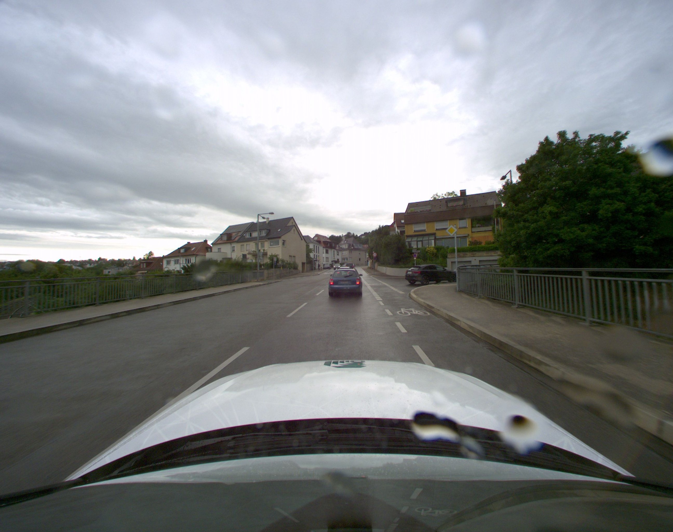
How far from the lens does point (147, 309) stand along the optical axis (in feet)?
33.8

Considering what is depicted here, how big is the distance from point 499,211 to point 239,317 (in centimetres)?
1549

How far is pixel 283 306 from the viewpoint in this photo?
10.1 metres

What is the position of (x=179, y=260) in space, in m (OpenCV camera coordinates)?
(-35.22, -0.91, 54.80)

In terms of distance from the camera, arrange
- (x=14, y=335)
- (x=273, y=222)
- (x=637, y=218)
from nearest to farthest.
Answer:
(x=14, y=335) → (x=637, y=218) → (x=273, y=222)

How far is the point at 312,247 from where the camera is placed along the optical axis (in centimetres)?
7738

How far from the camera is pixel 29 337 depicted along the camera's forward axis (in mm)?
6522

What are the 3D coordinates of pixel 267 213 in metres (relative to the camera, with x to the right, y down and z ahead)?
(-9.23, -6.29, 31.65)

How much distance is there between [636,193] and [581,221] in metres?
2.12

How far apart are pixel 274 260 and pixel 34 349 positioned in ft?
120

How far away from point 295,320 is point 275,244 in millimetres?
45657

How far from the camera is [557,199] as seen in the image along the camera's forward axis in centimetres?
1340

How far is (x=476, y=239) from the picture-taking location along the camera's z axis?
1320 inches

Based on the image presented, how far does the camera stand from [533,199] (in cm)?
1386

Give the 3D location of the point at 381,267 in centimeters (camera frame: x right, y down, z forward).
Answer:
(733, 57, 4573)

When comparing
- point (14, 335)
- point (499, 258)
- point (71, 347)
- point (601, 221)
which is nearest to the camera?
point (71, 347)

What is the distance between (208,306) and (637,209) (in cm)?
1924

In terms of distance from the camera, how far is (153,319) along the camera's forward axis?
8526 millimetres

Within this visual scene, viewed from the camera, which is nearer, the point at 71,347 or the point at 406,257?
the point at 71,347

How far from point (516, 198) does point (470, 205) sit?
81.3ft

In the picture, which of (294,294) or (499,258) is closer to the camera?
(294,294)

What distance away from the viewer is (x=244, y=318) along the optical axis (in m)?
7.99

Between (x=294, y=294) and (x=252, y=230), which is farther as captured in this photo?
(x=252, y=230)
